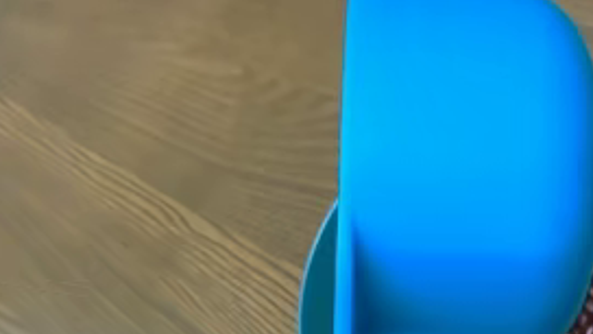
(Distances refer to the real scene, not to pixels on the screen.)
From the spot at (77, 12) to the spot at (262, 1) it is 28.9cm.
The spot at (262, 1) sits 62.4cm from the camera.
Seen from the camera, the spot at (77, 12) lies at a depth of 82.1cm.
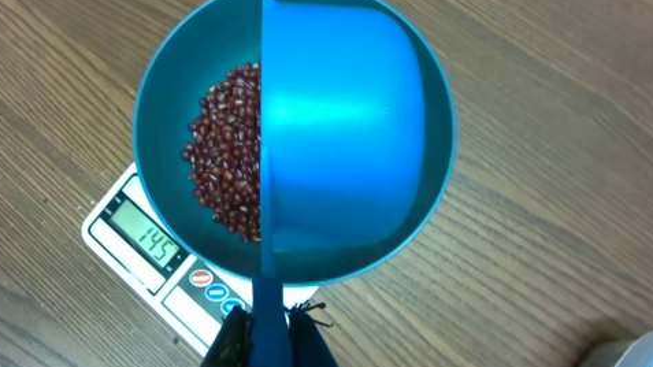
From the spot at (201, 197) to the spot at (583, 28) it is 32.1cm.
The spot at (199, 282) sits 29.4cm from the camera.
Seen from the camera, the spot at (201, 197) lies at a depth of 26.9cm.
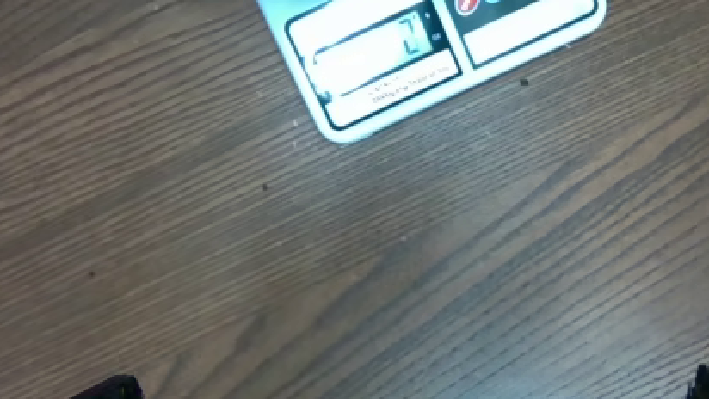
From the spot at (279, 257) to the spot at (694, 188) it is 22.0cm.
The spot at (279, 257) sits 29.3cm from the camera.
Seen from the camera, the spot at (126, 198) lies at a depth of 29.7cm.
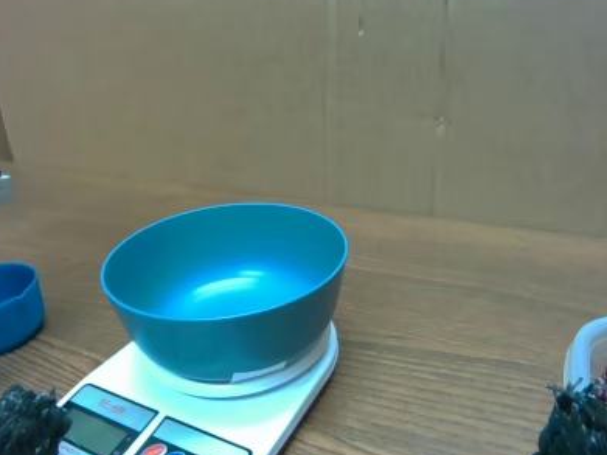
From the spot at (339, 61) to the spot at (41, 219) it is 45.5cm.
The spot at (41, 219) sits 69.3cm from the camera.
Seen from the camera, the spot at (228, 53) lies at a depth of 67.9cm.
